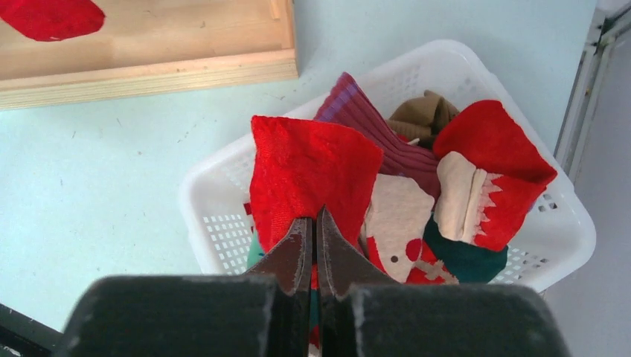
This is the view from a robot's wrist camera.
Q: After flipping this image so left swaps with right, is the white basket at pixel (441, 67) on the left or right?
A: left
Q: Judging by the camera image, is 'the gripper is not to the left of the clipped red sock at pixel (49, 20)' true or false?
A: true
